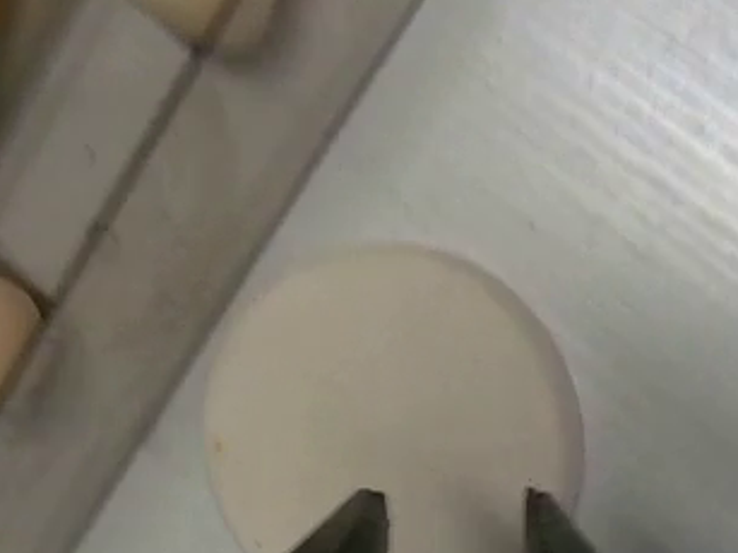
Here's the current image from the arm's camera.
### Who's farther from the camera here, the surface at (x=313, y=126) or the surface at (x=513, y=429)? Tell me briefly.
It would be the surface at (x=313, y=126).

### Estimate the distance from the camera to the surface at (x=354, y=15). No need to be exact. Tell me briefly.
About 9 in.

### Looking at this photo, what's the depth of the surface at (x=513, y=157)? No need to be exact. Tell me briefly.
The camera is 8 in from the surface at (x=513, y=157).

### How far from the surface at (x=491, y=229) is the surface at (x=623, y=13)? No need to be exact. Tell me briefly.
Just about 2 in.

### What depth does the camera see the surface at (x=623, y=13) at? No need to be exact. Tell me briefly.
Its depth is about 8 in.

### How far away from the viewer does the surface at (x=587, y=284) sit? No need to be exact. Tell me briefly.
Roughly 8 in.

